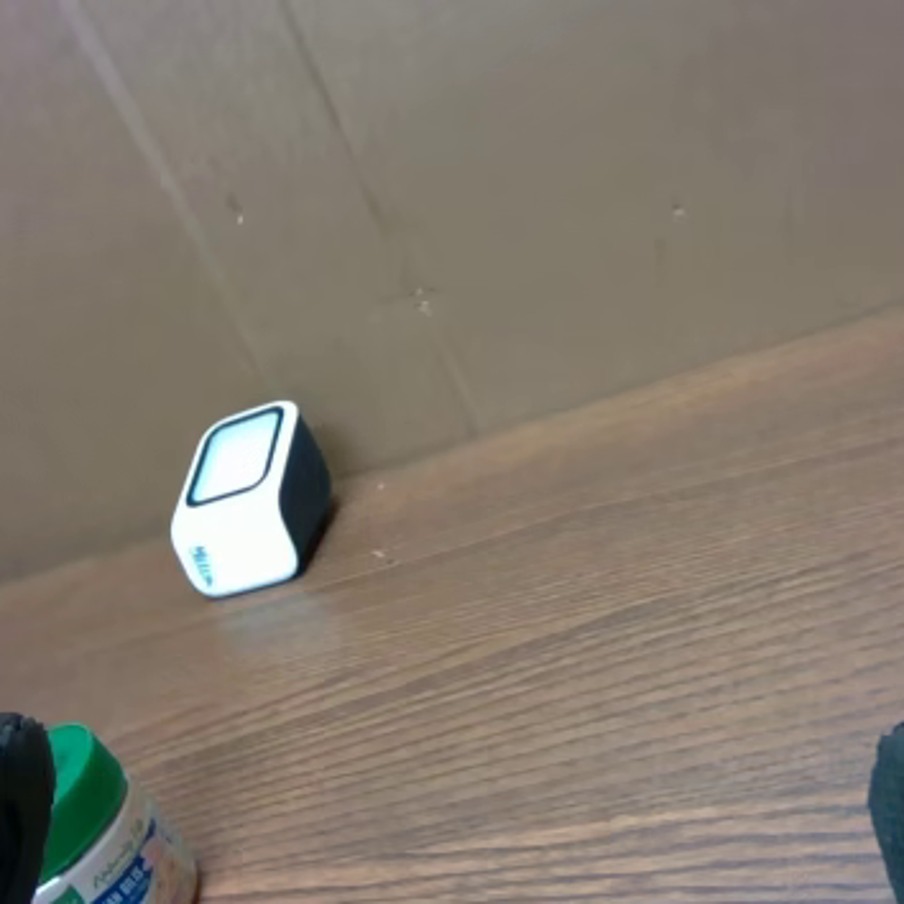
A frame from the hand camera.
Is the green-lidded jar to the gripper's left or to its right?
Left.
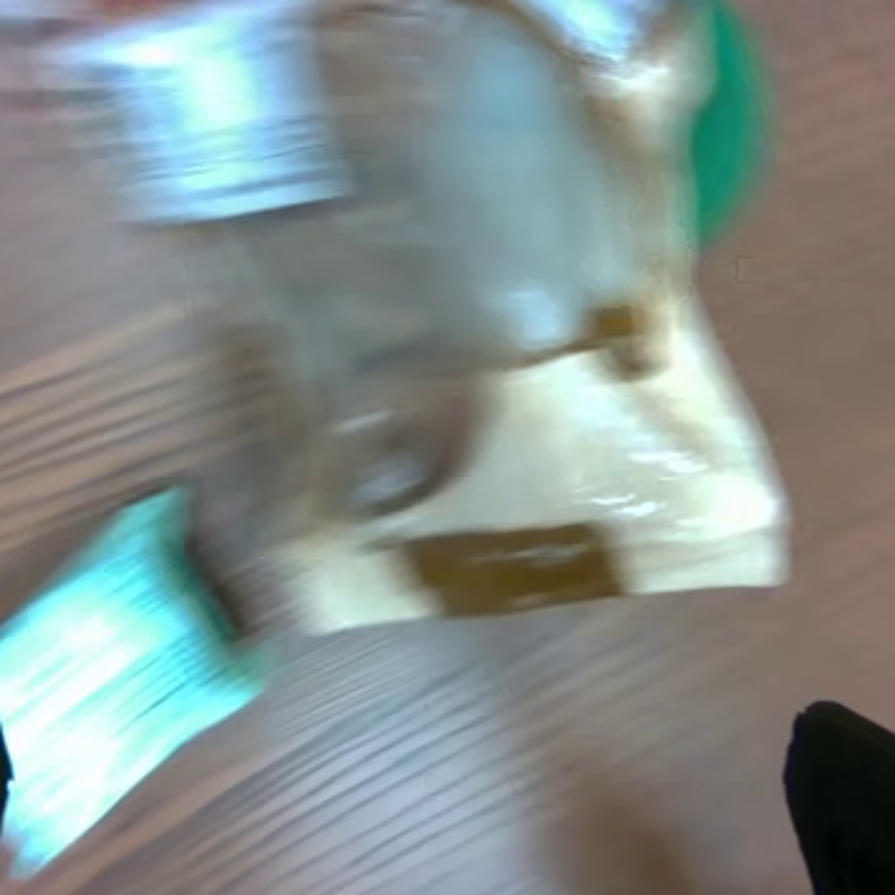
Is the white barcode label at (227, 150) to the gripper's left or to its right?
Left.
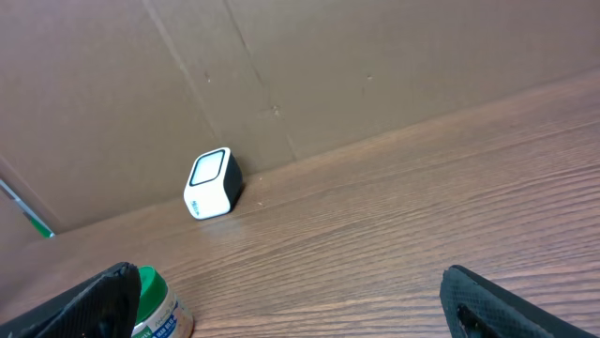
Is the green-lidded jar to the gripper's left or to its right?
Left.
